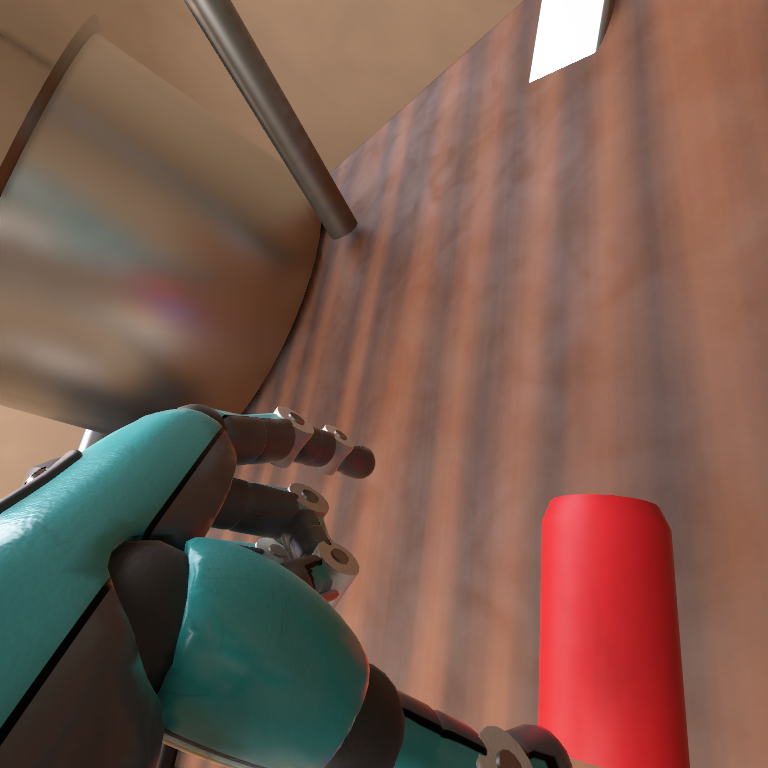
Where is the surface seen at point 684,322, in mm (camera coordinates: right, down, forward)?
(110, -23, 183)

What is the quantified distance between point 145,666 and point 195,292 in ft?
1.244

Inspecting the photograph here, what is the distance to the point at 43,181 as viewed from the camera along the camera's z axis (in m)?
0.329

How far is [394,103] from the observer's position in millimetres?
2067

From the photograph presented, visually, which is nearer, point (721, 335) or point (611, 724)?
point (611, 724)

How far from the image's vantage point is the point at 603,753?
9.1cm

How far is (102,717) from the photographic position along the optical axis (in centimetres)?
4.2

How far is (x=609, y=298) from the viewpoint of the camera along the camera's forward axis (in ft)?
0.693

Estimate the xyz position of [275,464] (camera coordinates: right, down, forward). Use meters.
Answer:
(-0.025, 0.018, 0.113)

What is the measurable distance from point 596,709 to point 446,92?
41.1 cm

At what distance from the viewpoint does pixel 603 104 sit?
10.02 inches

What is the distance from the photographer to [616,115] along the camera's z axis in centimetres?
24.5

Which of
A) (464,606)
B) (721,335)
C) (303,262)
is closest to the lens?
(721,335)

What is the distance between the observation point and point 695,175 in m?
0.201

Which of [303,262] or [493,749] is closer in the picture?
[493,749]

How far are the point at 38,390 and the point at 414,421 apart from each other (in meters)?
0.316

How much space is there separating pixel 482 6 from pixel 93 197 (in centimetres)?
184.2

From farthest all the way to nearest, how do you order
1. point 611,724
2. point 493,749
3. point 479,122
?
point 479,122 → point 611,724 → point 493,749

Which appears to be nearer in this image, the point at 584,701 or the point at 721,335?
the point at 584,701

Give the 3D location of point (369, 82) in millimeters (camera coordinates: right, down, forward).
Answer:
(-58, -1203, 1997)

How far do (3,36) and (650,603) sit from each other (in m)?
2.894

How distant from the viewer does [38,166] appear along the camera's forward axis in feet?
1.072

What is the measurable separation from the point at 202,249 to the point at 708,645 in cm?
38.6
